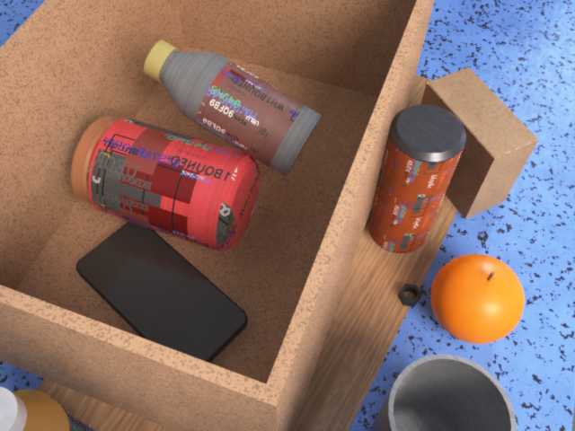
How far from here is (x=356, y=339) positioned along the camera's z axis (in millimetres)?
458

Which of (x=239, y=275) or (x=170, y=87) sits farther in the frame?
(x=239, y=275)

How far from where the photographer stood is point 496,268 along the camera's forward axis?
1.395 feet

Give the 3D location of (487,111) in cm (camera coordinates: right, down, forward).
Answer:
(16.4, -8.5, 47.4)

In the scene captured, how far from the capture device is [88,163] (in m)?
0.460

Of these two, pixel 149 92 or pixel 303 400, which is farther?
pixel 149 92

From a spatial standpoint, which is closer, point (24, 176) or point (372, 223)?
point (24, 176)

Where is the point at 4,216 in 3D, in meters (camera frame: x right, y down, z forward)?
(-0.213, 0.001, 0.436)

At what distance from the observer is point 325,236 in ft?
1.022

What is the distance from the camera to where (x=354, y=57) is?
22.40 inches

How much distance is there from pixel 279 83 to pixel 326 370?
308 mm

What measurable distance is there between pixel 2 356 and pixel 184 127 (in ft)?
0.871

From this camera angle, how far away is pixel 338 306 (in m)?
0.473

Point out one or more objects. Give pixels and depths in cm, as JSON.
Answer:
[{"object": "box", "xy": [486, 142], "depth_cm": 45.6}, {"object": "phone", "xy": [162, 293], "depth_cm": 46.7}]

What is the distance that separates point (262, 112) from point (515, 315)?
236mm

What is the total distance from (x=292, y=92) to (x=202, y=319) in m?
0.266

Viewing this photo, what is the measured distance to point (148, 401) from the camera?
36.4 centimetres

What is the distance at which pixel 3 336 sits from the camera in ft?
1.184
